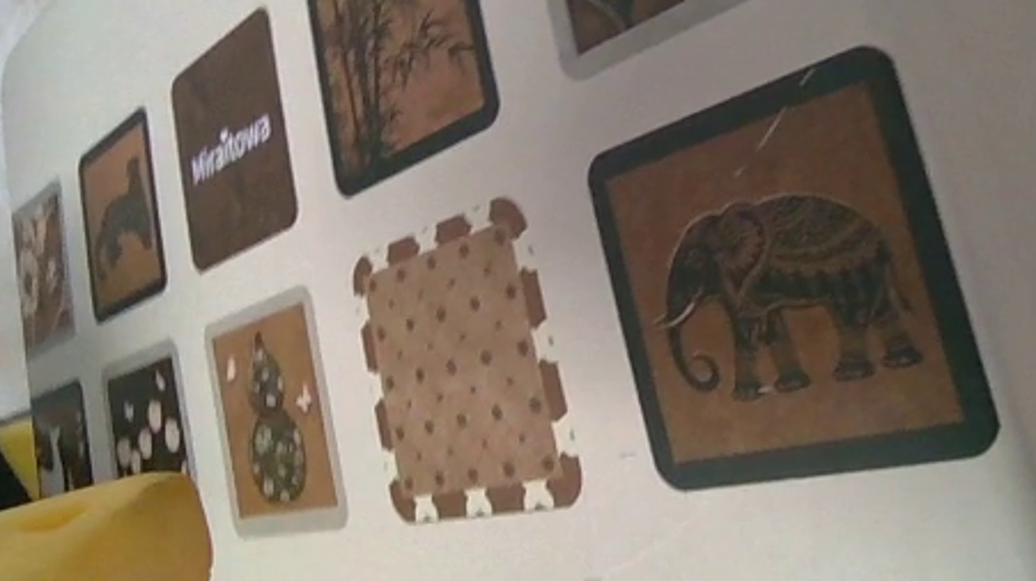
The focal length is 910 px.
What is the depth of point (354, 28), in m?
0.148
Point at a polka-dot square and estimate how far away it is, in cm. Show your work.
Position in the image: (465, 357)
Endpoints: (434, 234), (492, 515)
Size in pixels = sqrt((492 - 434)**2 + (515 - 234)**2) = 287 px
Physical size ~ 4.1 cm
Depth = focal length * physical size / size in pixels = 910 * 4.1 / 287 = 13.0 cm
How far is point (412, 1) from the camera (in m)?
0.139
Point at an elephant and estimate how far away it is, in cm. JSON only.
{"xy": [791, 272], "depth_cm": 10.0}
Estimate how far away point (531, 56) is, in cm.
12.4
